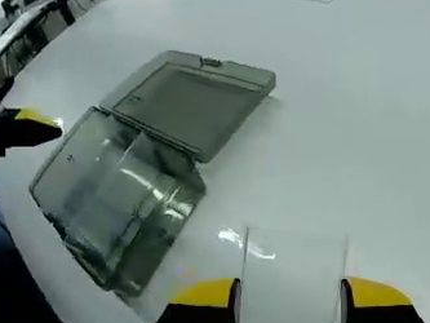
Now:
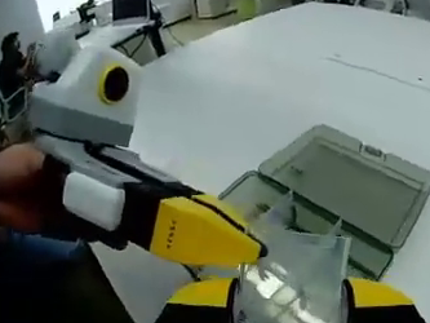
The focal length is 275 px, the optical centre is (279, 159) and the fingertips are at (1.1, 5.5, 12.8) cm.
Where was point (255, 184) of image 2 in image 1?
[96, 119]
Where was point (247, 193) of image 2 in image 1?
[89, 129]
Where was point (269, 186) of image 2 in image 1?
[109, 119]
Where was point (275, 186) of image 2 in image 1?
[114, 117]
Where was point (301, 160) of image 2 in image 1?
[146, 88]
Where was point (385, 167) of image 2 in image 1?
[224, 76]
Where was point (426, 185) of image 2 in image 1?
[262, 84]
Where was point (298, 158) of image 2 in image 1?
[143, 86]
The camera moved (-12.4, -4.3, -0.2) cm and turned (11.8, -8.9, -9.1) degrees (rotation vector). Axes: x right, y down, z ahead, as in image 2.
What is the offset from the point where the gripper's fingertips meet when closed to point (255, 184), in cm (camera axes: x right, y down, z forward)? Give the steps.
Match in image 1: (96, 119)
Lens distortion: too large to triangulate
Depth by eye ~ 28.2 cm
Right of the camera ~ -2.6 cm
Down from the camera ~ 2.5 cm
Offset = (right, down, depth) - fingertips = (-2.6, 2.5, 28.2) - (1.1, 5.5, 12.8) = (-3.7, -3.0, 15.4) cm
Between the fingers? no
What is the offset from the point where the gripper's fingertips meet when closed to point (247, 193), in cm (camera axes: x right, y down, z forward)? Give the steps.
Match in image 1: (89, 129)
Lens distortion: too large to triangulate
Depth by eye ~ 28.2 cm
Right of the camera = (x - centre x) * depth / focal length = (247 - 279) * 28.2 / 275 = -3.3 cm
Down from the camera = (y - centre y) * depth / focal length = (193 - 159) * 28.2 / 275 = 3.5 cm
Offset = (right, down, depth) - fingertips = (-3.3, 3.5, 28.2) - (1.1, 5.5, 12.8) = (-4.4, -2.0, 15.4) cm
Between the fingers? no
